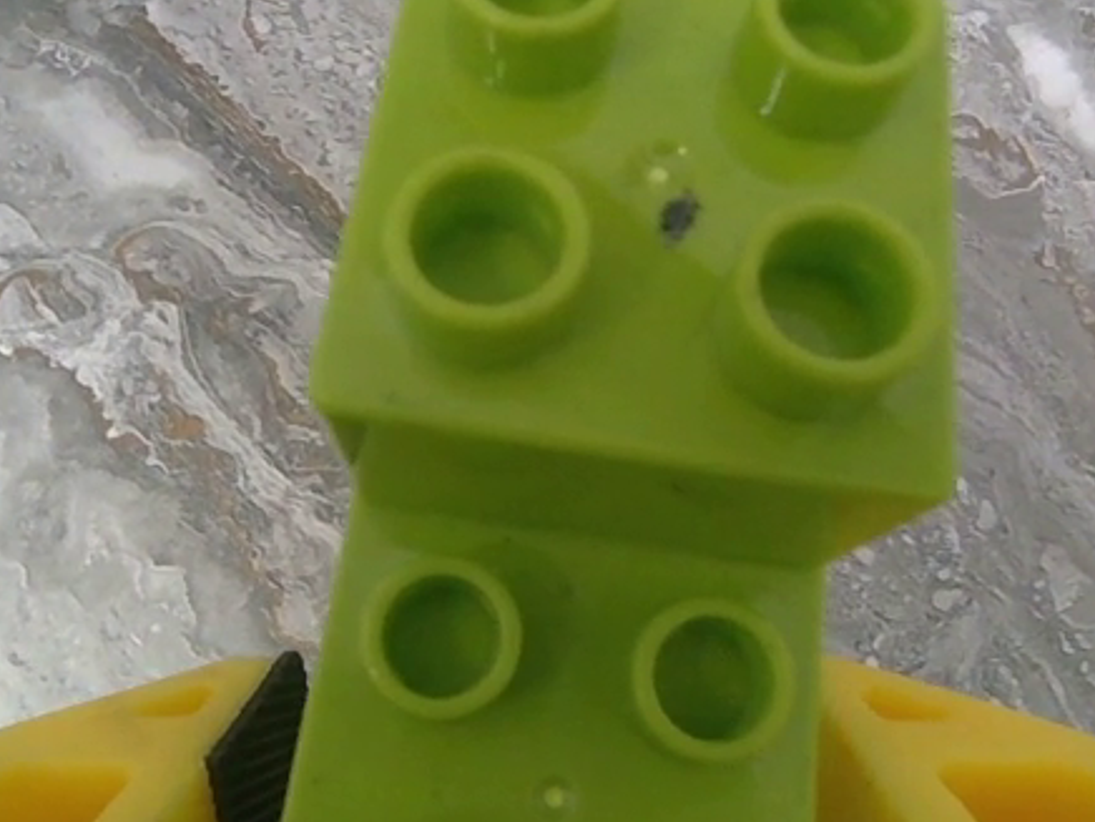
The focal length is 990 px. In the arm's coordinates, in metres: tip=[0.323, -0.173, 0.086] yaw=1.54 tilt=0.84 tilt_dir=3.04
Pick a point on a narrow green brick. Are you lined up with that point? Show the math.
Narrow green brick: at (556, 742)
Going straight down, the gripper lands at: (536, 711)
Error right in the image: about -0.001 m
Error up in the image: about -0.003 m
Image right, in the arm's axes = (cos(yaw), sin(yaw)) = (cos(1.54), sin(1.54)) = (0.031, 1.000)
Image up, in the arm's axes = (-sin(yaw), cos(yaw)) = (-1.000, 0.031)
Move = error right * image right + error up * image up = -0.001 * (0.031, 1.000) + (-0.003) * (-1.000, 0.031) = (0.003, -0.001) m
Goal = tip + move = (0.323, -0.173) + (0.003, -0.001) = (0.326, -0.174) m
Distance to move = sqrt(0.003^2 + (-0.001)^2) = 0.003 m
Lined up (within 0.02 m)? 0.003 < 0.02, so yes
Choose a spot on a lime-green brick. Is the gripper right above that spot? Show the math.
Lime-green brick: at (641, 307)
Going straight down, the gripper lands at: (536, 711)
Error right in the image: about 0.002 m
Error up in the image: about 0.022 m
Image right, in the arm's axes = (cos(yaw), sin(yaw)) = (cos(1.54), sin(1.54)) = (0.031, 1.000)
Image up, in the arm's axes = (-sin(yaw), cos(yaw)) = (-1.000, 0.031)
Move = error right * image right + error up * image up = 0.002 * (0.031, 1.000) + 0.022 * (-1.000, 0.031) = (-0.022, 0.003) m
Goal = tip + move = (0.323, -0.173) + (-0.022, 0.003) = (0.301, -0.170) m
Distance to move = sqrt((-0.022)^2 + 0.003^2) = 0.022 m
Lined up (within 0.02 m)? 0.022 >= 0.02, so no
